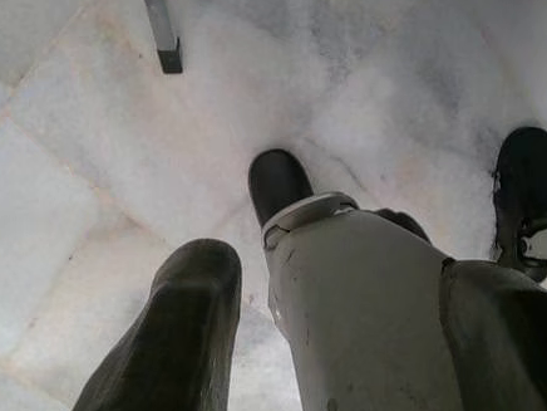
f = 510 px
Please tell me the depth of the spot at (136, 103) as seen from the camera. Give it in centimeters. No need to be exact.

The camera is 60 centimeters from the spot at (136, 103).

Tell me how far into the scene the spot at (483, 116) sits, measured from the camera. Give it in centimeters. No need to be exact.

The camera is 61 centimeters from the spot at (483, 116).

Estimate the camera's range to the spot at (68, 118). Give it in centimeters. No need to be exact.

60 centimeters, roughly.

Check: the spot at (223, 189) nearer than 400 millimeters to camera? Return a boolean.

False

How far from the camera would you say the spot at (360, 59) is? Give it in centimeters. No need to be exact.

Approximately 60 centimeters.

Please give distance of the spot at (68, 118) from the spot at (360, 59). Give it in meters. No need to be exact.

The distance is about 0.35 meters.

